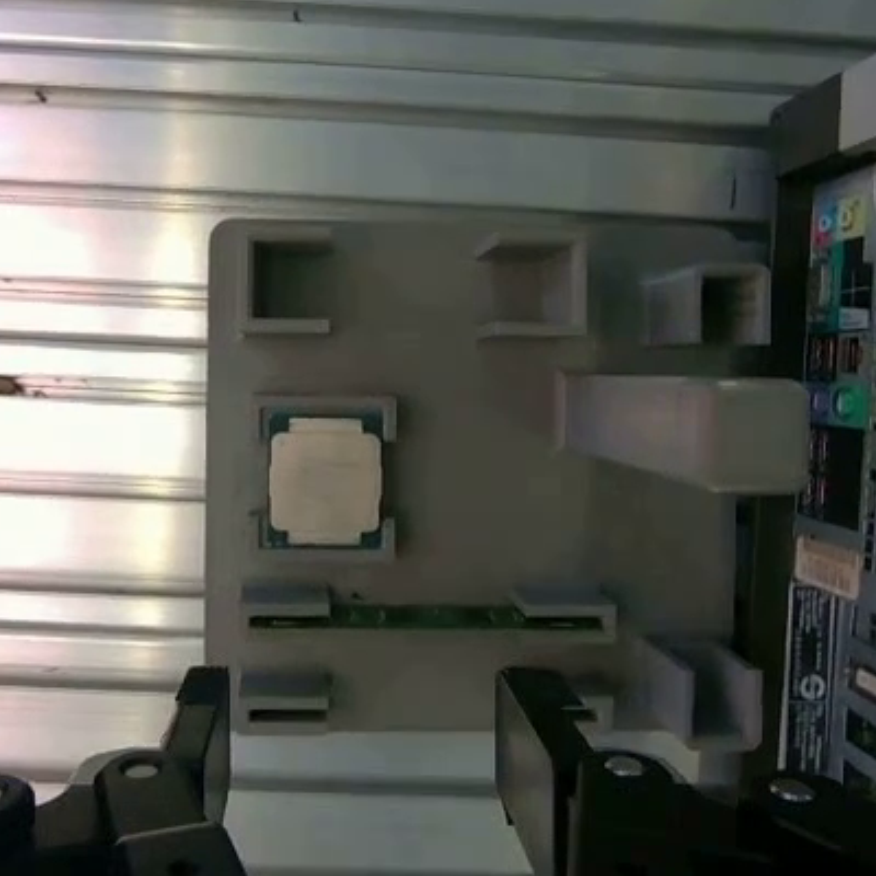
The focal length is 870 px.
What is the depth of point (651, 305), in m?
0.344
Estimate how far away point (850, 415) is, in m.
0.313
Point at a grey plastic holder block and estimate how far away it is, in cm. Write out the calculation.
Location: (706, 301)
Endpoints: (644, 304), (769, 304)
Apparent span = 769 - 644 = 125 px
Physical span ~ 4.5 cm
Distance from the camera = focal length * physical span / apparent span = 870 * 4.5 / 125 = 31.3 cm
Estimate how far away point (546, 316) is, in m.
0.343
